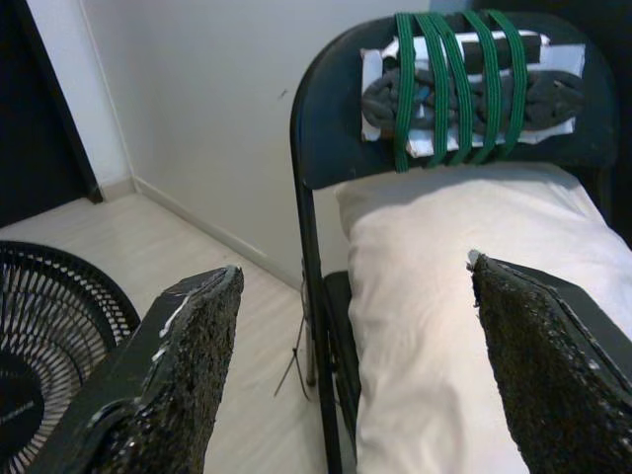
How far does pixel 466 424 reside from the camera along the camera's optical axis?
28.3cm

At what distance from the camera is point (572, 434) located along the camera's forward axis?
65mm

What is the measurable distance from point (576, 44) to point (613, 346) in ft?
1.73

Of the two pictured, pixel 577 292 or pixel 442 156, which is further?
pixel 442 156

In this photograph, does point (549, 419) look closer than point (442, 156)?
Yes

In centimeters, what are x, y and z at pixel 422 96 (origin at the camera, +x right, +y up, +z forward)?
(11.1, 15.4, 43.2)

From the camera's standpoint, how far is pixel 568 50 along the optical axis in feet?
1.47

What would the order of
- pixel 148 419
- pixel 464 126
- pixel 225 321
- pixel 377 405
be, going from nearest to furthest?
pixel 148 419 → pixel 225 321 → pixel 377 405 → pixel 464 126

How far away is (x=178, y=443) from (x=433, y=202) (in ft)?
1.48

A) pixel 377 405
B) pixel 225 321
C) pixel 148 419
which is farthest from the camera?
pixel 377 405

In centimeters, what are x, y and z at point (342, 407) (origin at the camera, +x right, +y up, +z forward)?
(2.9, -20.9, 50.5)

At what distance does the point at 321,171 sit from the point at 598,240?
0.30 metres

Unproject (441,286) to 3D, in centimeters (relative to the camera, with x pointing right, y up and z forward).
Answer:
(11.4, -4.4, 37.6)

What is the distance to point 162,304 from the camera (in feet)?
0.26

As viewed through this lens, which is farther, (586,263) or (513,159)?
(513,159)

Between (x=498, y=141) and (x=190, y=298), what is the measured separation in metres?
0.47

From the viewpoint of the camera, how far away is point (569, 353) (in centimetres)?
6.5

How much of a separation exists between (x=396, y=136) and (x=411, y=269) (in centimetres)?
14.8

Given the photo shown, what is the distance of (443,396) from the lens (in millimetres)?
303

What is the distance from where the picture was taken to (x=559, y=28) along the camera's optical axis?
0.47 metres

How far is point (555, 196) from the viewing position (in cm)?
49.3

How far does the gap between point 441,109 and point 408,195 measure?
4.63 inches

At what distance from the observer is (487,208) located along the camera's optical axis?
45.1 cm
